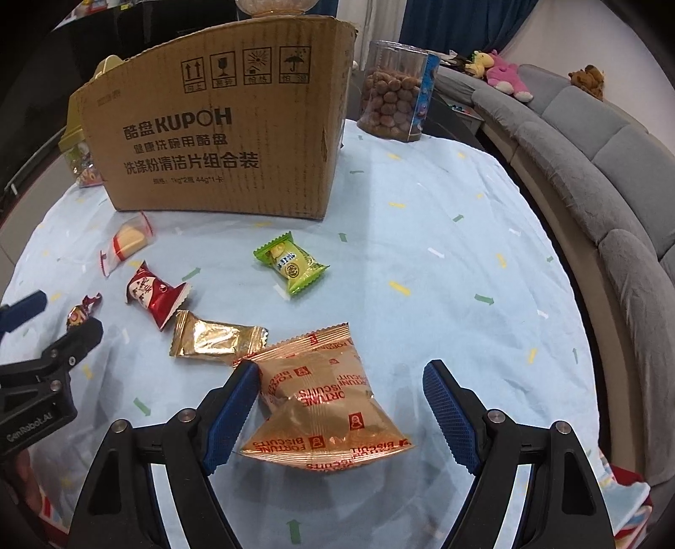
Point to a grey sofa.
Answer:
(611,168)

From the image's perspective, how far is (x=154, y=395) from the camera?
0.376 ft

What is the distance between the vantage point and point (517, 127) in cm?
81.6

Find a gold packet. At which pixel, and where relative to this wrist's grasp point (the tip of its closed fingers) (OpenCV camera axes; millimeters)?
(215,338), offset (-73, -9, 5)

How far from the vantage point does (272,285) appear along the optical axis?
164 millimetres

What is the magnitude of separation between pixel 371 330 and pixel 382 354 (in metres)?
0.02

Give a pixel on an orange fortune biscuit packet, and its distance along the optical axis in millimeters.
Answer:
(325, 400), 93 millimeters

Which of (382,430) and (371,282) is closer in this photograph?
(382,430)

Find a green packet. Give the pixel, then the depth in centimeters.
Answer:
[291,263], 15.9 centimeters

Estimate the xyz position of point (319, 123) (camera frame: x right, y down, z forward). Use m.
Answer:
(-0.013, -0.097, 0.129)

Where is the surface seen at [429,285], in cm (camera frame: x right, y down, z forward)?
(6.1, -0.3, 17.4)

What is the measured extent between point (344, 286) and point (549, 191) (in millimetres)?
1021

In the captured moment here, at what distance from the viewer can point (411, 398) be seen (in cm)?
13.0

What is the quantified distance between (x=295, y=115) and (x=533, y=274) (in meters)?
0.23

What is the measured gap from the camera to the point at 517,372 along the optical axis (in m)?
0.14

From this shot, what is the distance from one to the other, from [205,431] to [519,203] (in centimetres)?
36.6

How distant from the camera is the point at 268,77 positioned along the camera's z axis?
0.10 metres

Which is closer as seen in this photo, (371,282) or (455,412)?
(455,412)

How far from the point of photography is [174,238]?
179 millimetres

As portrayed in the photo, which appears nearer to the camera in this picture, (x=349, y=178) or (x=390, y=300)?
(x=390, y=300)

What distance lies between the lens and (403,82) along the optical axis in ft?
0.79
